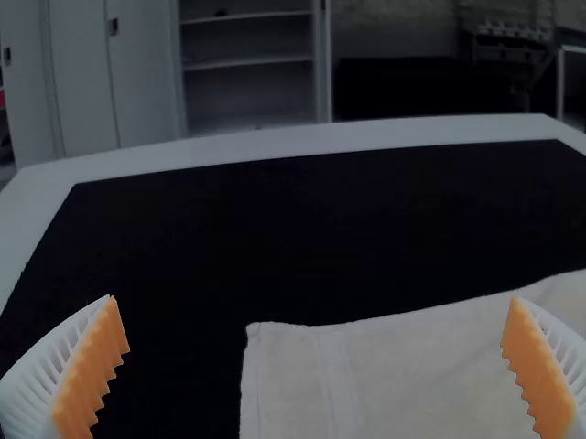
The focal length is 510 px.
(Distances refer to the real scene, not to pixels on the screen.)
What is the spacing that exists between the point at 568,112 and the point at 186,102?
3.006 m

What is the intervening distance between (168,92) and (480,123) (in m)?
2.682

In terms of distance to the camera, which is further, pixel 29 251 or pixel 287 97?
pixel 287 97

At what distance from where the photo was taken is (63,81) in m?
3.091

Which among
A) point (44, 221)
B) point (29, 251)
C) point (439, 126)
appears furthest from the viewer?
point (439, 126)

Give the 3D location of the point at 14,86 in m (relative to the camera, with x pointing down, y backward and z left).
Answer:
(-0.966, -2.673, 2.073)

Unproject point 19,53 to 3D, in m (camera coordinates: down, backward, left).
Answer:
(-1.201, -2.644, 2.056)

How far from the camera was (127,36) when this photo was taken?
303.1 cm

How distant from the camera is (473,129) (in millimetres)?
1080

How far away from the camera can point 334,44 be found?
3.875 metres

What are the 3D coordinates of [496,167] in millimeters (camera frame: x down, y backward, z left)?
(-104, -814, -304)

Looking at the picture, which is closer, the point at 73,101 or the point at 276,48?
the point at 73,101

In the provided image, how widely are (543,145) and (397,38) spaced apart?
10.821ft

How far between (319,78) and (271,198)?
278.3cm

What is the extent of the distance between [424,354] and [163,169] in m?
0.645

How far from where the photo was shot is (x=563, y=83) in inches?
118.43

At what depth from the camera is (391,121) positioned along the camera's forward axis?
3.741 ft

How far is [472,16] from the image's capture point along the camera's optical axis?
386.3cm

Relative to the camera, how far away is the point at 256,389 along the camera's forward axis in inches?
14.76

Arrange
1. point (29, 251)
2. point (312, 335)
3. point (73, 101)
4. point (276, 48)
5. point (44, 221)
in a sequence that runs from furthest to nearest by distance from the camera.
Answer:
point (276, 48) → point (73, 101) → point (44, 221) → point (29, 251) → point (312, 335)

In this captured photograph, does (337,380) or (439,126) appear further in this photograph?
(439,126)

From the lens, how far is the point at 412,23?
3.862m

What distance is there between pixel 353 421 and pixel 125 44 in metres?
3.360
